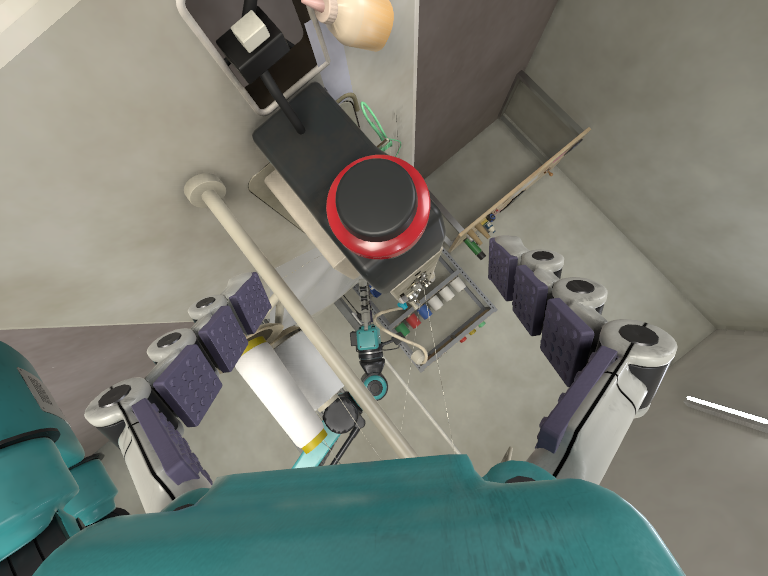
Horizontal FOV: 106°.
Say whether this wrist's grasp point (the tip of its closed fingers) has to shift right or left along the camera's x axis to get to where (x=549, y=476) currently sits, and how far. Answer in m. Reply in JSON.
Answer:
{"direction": "right", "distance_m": 0.034}

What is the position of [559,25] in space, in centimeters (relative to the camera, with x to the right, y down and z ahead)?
(128.4, -192.0, 211.7)

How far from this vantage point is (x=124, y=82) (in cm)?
20.6

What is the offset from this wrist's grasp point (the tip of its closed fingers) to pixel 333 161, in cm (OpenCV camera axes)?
(-4.5, -12.0, 14.1)

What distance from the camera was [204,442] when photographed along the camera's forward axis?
313.0 cm

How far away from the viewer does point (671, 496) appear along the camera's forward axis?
187.7cm

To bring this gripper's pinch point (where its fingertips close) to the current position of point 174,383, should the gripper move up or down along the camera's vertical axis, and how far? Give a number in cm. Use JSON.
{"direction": "down", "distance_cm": 3.7}

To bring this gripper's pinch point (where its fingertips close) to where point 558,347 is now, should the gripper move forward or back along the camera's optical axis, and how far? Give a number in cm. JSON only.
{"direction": "back", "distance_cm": 5.9}

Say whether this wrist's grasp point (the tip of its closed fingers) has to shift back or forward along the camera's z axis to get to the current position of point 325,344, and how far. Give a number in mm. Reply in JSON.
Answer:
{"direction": "forward", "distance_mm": 141}

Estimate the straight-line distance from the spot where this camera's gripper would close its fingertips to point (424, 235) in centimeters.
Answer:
13.1

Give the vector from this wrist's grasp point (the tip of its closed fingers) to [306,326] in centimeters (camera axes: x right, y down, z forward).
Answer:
(-7.3, 4.6, 14.3)

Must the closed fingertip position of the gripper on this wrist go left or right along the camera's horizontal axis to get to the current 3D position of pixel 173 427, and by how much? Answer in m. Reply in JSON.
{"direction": "left", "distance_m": 0.057}

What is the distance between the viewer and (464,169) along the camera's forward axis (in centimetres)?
313.6

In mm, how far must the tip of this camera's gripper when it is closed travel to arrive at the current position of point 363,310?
589

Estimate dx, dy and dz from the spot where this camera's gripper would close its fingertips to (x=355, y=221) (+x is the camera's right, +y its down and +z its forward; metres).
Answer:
(-0.017, -0.045, 0.077)

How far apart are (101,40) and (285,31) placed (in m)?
1.107

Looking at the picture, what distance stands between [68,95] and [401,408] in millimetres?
3131

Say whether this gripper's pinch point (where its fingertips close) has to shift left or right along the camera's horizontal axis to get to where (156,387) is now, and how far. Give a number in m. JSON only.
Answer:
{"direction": "left", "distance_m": 0.063}

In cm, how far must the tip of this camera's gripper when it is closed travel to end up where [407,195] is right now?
10.2

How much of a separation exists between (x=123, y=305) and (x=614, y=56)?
2.953 meters
